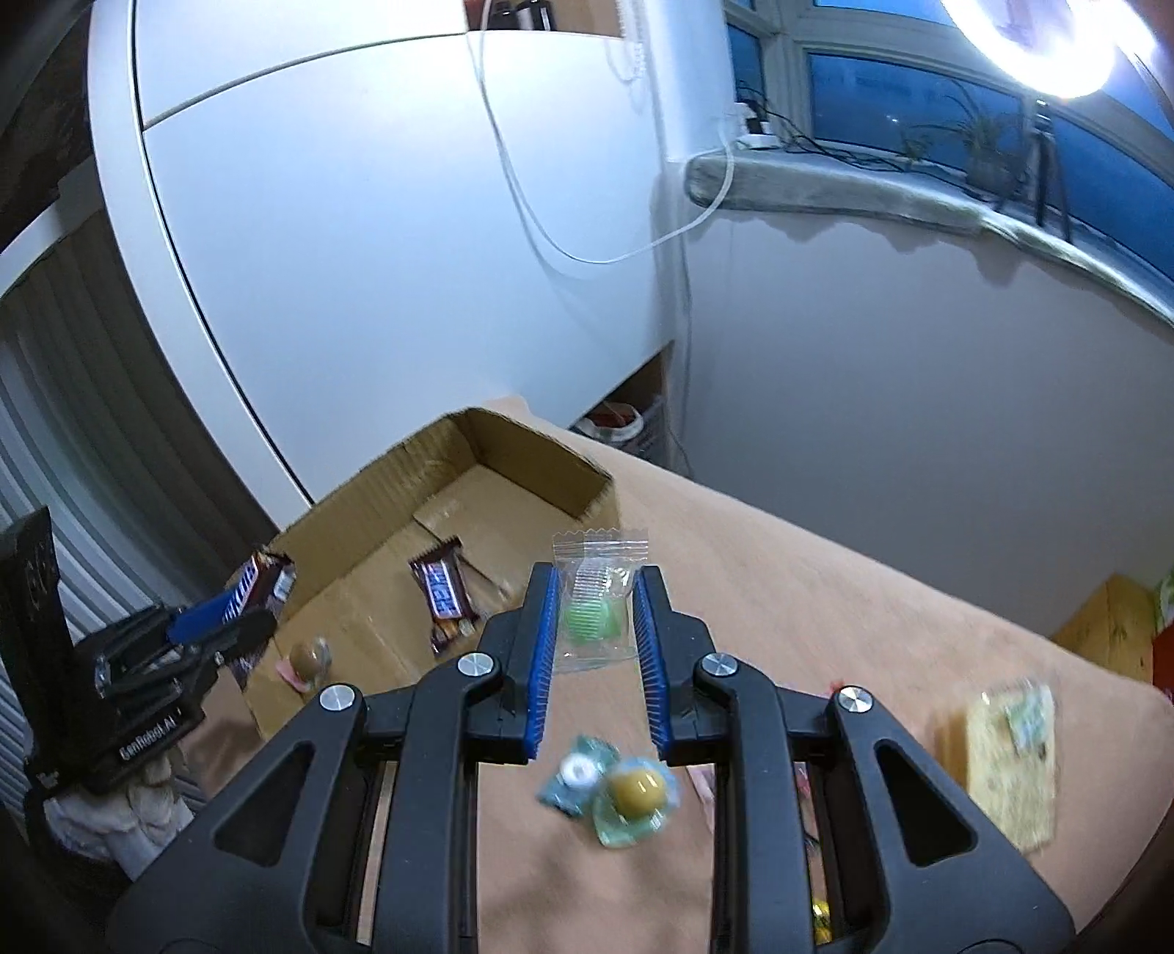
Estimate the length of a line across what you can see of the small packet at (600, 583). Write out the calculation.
Physical size ~ 3.6 cm
Opposite edges: (599, 530), (604, 665)
Size in pixels = sqrt((604 - 599)**2 + (665 - 530)**2) = 135 px
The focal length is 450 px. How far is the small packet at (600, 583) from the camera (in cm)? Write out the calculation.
Depth = focal length * physical size / size in pixels = 450 * 3.6 / 135 = 12.0 cm
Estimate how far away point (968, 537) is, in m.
0.56
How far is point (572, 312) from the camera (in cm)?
55.5
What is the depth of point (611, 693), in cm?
23.3
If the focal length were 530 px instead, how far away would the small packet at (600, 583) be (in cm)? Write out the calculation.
Depth = focal length * physical size / size in pixels = 530 * 3.6 / 135 = 14.1 cm
